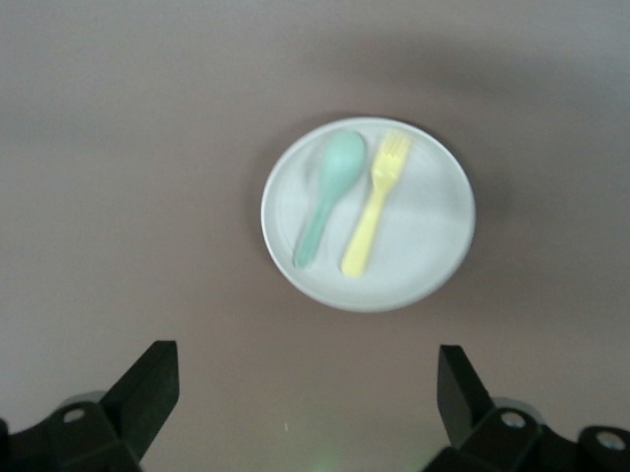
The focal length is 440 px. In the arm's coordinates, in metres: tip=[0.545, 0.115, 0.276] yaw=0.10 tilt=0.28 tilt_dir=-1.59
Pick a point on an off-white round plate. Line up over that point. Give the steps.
Off-white round plate: at (422, 243)
Going straight down, the gripper lands at: (333, 170)
Error right in the image ≈ 0.088 m
Error up in the image ≈ -0.086 m
Image right, in the arm's axes = (cos(yaw), sin(yaw)) = (cos(0.10), sin(0.10)) = (0.995, 0.100)
Image up, in the arm's axes = (-sin(yaw), cos(yaw)) = (-0.100, 0.995)
Move = error right × image right + error up × image up = 0.088 × (0.995, 0.100) + (-0.086) × (-0.100, 0.995) = (0.096, -0.077) m
Goal = tip + move = (0.545, 0.115) + (0.096, -0.077) = (0.641, 0.038) m
Distance to move = √(0.096² + (-0.077)²) = 0.123 m
Lined up before moving (within 0.02 m)? 0.123 ≥ 0.02, so no
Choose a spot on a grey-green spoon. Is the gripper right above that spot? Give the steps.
Grey-green spoon: at (344, 155)
Going straight down, the gripper lands at: (333, 170)
Error right in the image ≈ 0.010 m
Error up in the image ≈ 0.013 m
Image right, in the arm's axes = (cos(yaw), sin(yaw)) = (cos(0.10), sin(0.10)) = (0.995, 0.100)
Image up, in the arm's axes = (-sin(yaw), cos(yaw)) = (-0.100, 0.995)
Move = error right × image right + error up × image up = 0.010 × (0.995, 0.100) + 0.013 × (-0.100, 0.995) = (0.009, 0.014) m
Goal = tip + move = (0.545, 0.115) + (0.009, 0.014) = (0.554, 0.129) m
Distance to move = √(0.009² + 0.014²) = 0.017 m
Lined up (within 0.02 m)? 0.017 < 0.02, so yes
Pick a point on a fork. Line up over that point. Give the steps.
Fork: at (390, 161)
Going straight down, the gripper lands at: (333, 170)
Error right in the image ≈ 0.053 m
Error up in the image ≈ 0.004 m
Image right, in the arm's axes = (cos(yaw), sin(yaw)) = (cos(0.10), sin(0.10)) = (0.995, 0.100)
Image up, in the arm's axes = (-sin(yaw), cos(yaw)) = (-0.100, 0.995)
Move = error right × image right + error up × image up = 0.053 × (0.995, 0.100) + 0.004 × (-0.100, 0.995) = (0.052, 0.009) m
Goal = tip + move = (0.545, 0.115) + (0.052, 0.009) = (0.597, 0.124) m
Distance to move = √(0.052² + 0.009²) = 0.053 m
Lined up before moving (within 0.02 m)? 0.053 ≥ 0.02, so no
